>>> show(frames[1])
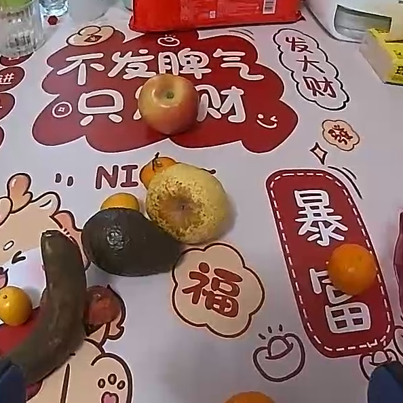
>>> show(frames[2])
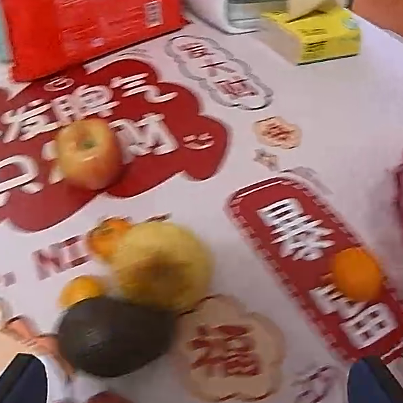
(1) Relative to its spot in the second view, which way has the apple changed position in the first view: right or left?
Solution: Right.
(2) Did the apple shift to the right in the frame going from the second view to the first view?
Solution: Yes.
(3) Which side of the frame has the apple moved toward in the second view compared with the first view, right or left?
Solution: Left.
